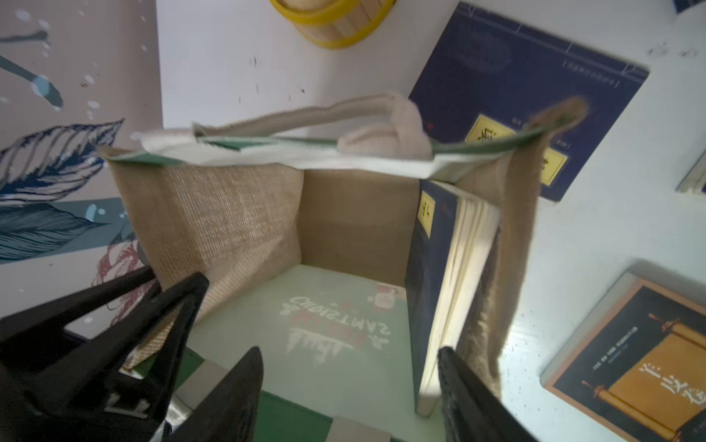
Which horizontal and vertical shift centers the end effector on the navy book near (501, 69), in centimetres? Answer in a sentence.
Lining up the fingers on the navy book near (501, 69) means moving them 15.5 cm to the right and 10.2 cm up.
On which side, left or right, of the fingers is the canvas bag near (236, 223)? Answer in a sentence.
Compared with the jaws, the canvas bag is off to the left.
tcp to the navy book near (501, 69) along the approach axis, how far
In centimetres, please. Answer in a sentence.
Depth-wise, along the approach, the navy book near (501, 69) lies in front of the fingers by 23.4 cm.
